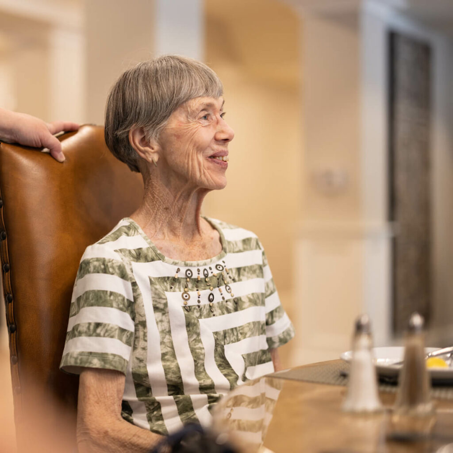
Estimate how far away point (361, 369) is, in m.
1.88
